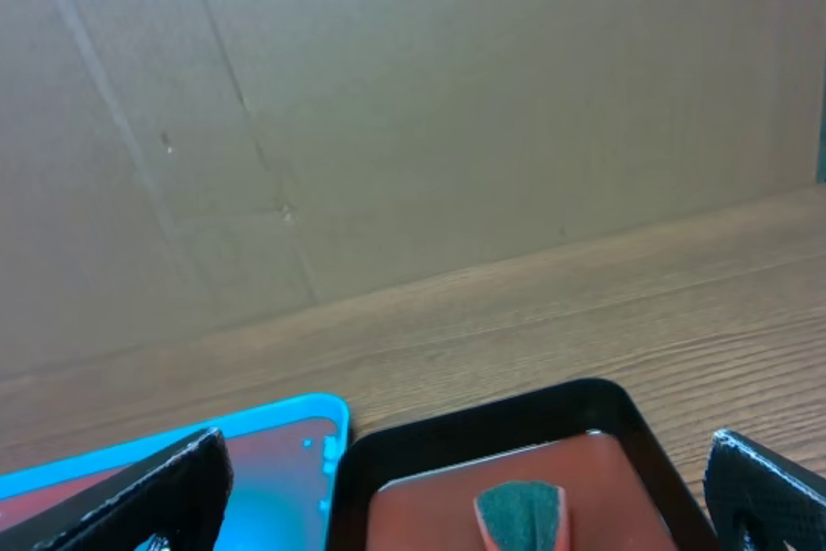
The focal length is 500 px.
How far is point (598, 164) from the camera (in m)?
0.602
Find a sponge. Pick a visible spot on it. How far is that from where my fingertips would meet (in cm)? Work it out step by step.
Where the fingertips would meet: at (464, 455), depth ≈ 9.5 cm
Sponge: at (522, 507), depth ≈ 26.7 cm
Ahead = object depth - fingertip depth = 26.7 - 9.5 = 17.2 cm
Right of the fingertips ≈ 3.1 cm
Down from the fingertips ≈ 9.1 cm
Distance = √(ahead² + right² + down²) = √(17.2² + 3.1² + 9.1²) = 19.7 cm
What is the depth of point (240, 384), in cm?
50.2
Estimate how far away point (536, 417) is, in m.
0.329
